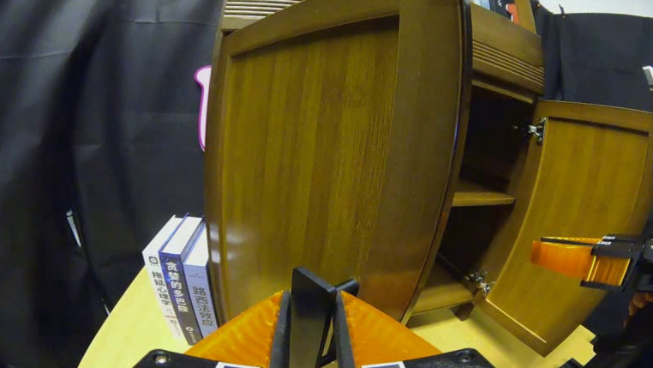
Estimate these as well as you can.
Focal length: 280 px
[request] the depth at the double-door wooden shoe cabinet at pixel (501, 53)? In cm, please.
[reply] 30.3 cm
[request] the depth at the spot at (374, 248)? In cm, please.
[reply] 13.6 cm
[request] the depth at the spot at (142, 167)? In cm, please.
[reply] 57.4 cm
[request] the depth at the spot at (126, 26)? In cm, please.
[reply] 42.1 cm
